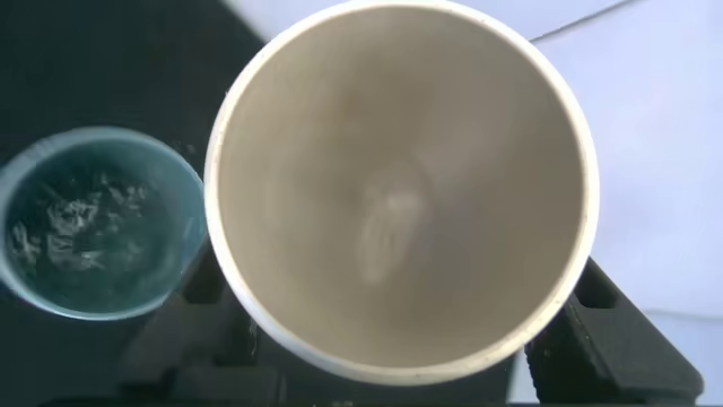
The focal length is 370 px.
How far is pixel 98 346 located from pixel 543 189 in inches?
9.76

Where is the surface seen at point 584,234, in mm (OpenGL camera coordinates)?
(43, -5, -69)

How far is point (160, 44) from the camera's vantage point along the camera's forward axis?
244 millimetres

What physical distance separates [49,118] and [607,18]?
0.327 meters

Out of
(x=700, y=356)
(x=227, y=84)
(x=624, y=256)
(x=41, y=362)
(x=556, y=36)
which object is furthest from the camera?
(x=700, y=356)

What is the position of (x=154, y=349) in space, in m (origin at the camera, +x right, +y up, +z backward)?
(-0.038, -0.026, -0.067)

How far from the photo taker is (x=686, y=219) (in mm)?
317

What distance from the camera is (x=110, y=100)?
0.222 m

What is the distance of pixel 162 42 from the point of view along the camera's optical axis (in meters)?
0.244

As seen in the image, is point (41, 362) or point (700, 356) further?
point (700, 356)

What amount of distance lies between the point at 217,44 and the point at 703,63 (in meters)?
0.312

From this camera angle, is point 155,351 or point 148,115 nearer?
point 155,351

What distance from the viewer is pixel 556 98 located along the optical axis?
7.5 centimetres

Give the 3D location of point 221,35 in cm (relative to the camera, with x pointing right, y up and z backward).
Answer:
(-10.0, 12.5, -26.5)

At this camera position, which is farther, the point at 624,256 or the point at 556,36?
the point at 624,256

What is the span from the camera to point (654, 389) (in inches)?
2.42

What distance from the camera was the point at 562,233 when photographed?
0.246 ft

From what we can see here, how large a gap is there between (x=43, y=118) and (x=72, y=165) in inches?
3.20

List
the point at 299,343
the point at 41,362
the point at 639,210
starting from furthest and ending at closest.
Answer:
the point at 639,210 → the point at 41,362 → the point at 299,343

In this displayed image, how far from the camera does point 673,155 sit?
0.269m

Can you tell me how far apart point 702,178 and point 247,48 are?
0.359 m

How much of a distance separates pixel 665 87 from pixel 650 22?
0.048m

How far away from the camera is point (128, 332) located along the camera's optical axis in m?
0.222
